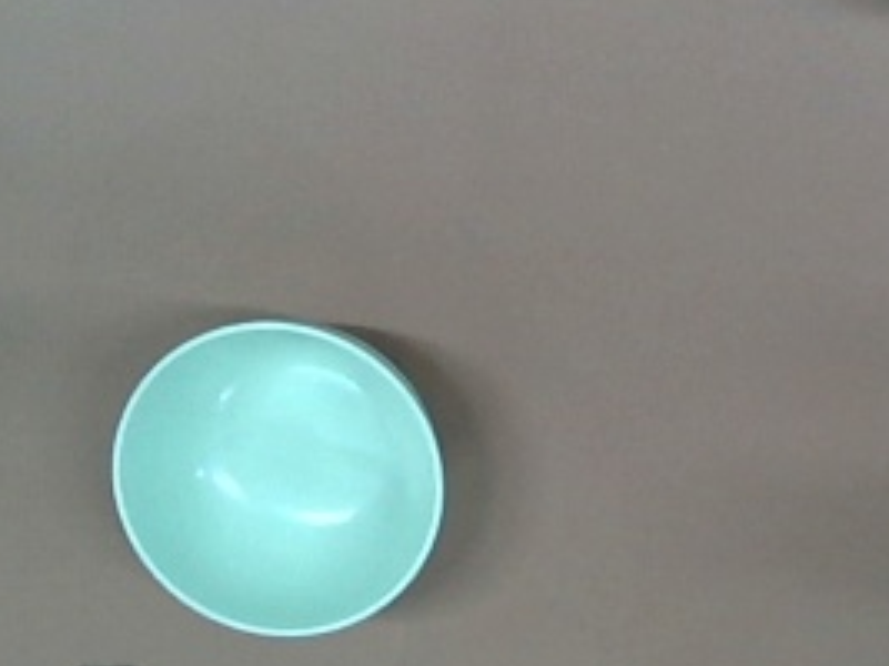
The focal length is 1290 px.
Input: The green bowl at (278,467) narrower than 30 centimetres?
A. Yes
B. No
Output: A
Input: Which way should someone move the green bowl at (278,467) so it appears centred left-to-right in the photo, with the camera unchanged?
A. left
B. right
Output: B
